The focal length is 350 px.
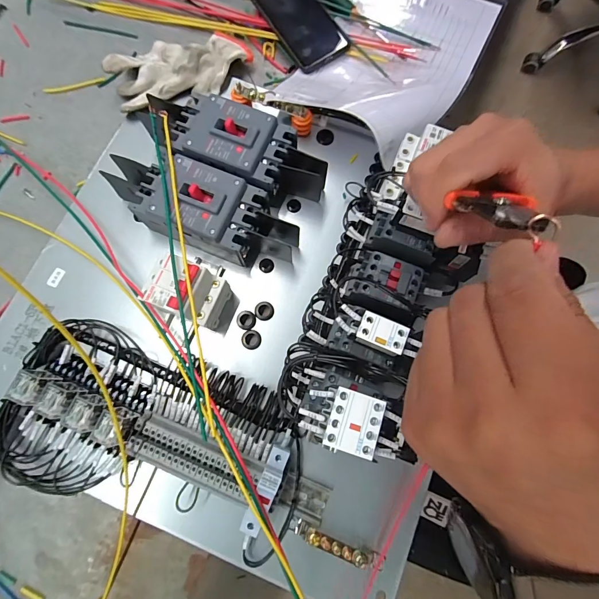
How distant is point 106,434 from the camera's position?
12.48 inches

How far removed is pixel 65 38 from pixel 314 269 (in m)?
0.495

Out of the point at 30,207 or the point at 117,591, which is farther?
the point at 30,207

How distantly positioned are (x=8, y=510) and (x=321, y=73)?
2.059 feet

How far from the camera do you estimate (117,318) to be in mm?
415

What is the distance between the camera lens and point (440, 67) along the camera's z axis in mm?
481

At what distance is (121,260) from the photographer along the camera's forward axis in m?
0.431

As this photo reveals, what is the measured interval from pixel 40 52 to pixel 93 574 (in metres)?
0.669

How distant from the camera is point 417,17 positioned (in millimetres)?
490

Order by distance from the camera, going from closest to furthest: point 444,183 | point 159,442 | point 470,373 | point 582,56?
point 470,373 → point 444,183 → point 159,442 → point 582,56

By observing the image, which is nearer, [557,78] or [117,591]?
[117,591]

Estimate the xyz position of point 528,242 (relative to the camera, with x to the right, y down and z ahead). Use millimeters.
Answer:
(98, -25, 152)

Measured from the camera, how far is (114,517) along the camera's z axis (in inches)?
14.57

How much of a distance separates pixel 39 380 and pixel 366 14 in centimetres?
61.0

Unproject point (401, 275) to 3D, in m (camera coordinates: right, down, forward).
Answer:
(0.097, -0.023, 0.334)

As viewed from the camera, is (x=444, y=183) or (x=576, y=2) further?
(x=576, y=2)

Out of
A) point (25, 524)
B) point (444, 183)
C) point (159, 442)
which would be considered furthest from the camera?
point (25, 524)

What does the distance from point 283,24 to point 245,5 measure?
8.3 cm

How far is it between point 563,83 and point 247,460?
1.545 metres

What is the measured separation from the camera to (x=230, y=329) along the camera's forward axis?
41.5 cm

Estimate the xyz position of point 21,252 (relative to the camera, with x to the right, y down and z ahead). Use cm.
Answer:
(-34.9, -5.9, 44.4)

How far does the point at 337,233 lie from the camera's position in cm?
43.4

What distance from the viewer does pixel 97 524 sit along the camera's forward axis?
0.370 m
